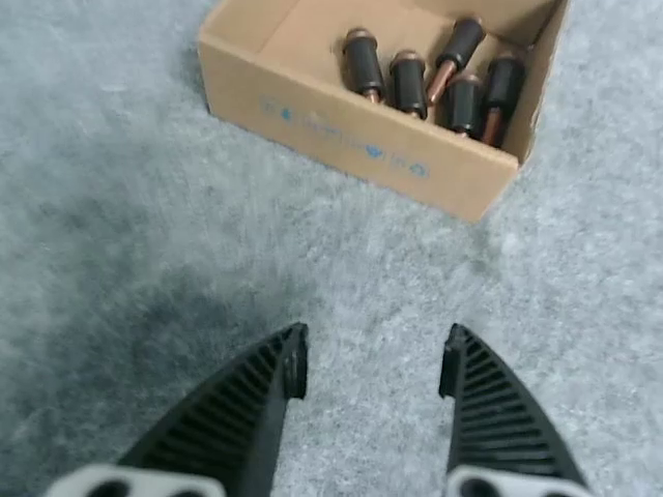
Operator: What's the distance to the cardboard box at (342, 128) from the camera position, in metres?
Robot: 0.217 metres
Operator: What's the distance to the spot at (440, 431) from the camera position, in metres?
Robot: 0.194 metres
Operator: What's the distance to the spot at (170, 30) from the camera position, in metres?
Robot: 0.271 metres
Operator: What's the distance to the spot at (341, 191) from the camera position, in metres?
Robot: 0.238 metres
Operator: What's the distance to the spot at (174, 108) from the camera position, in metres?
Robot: 0.246 metres
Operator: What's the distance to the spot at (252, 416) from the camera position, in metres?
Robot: 0.094 metres
